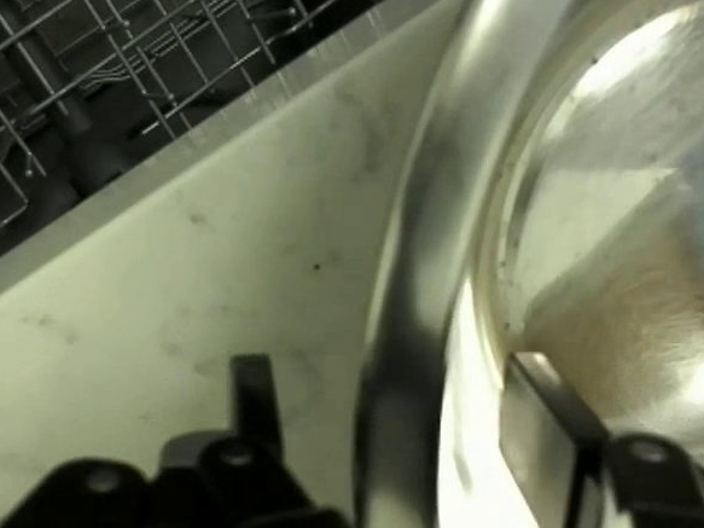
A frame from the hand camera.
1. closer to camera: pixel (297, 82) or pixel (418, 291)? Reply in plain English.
Pixel (418, 291) is nearer.
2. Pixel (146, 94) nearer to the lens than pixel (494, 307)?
No.
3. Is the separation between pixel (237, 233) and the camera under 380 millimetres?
Yes.
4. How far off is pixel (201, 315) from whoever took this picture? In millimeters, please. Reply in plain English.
Its depth is about 213 millimetres.
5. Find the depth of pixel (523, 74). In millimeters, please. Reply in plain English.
I'd estimate 122 millimetres.
